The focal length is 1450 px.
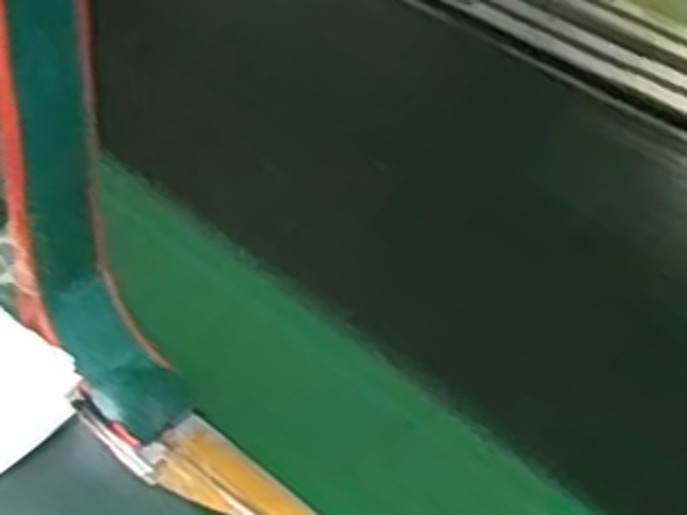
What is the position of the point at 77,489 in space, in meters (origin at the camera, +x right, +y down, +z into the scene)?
(-0.112, 0.098, 0.604)

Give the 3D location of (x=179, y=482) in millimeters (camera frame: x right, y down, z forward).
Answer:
(-70, 96, 610)

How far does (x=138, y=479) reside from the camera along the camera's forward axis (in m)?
0.608

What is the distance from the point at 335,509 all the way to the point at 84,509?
12.9cm

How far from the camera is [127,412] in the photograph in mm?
636

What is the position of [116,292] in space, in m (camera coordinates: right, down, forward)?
(-0.105, 0.016, 0.667)

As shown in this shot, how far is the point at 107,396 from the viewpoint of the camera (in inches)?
25.02

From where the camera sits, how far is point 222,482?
0.616 m

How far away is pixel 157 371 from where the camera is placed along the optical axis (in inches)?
25.99

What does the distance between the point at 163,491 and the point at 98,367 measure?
74mm

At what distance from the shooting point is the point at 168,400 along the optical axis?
2.143ft

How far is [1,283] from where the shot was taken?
640mm

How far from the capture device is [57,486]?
1.986 feet

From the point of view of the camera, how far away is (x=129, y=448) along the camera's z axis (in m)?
0.622
